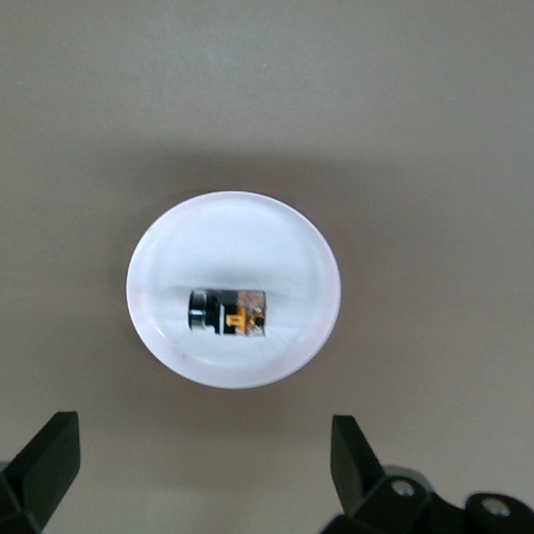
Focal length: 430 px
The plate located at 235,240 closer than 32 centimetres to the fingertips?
Yes
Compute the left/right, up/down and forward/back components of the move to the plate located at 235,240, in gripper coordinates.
Right by 1.1 centimetres, up by 5.9 centimetres, forward by 21.8 centimetres
